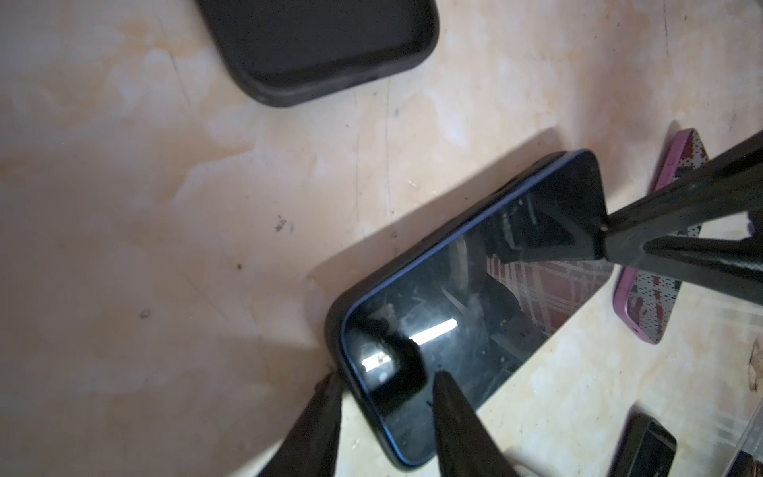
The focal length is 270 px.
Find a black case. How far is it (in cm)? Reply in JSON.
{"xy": [298, 50], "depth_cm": 8.3}
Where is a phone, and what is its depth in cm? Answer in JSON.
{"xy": [462, 307], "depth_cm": 10.5}
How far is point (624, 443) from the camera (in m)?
0.206
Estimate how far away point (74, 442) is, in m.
0.069
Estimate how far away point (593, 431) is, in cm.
18.5
